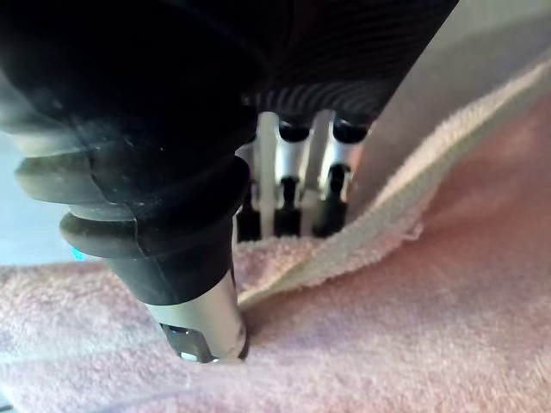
### depth of pixel column 145, row 372
Give it in centimetres.
10.2

### Does pixel column 397, row 67 appear deeper in the image than pixel column 98, row 136? Yes or no?
yes

### Can you tell how far pixel column 201, row 347 is from the camera? Give it in centimetres.
7.9

### Which is more close to camera, pixel column 70, row 380 or pixel column 50, row 174?
pixel column 50, row 174

### How far is pixel column 168, row 311 from where the picture was taken? Give it in centimetres.
6.7

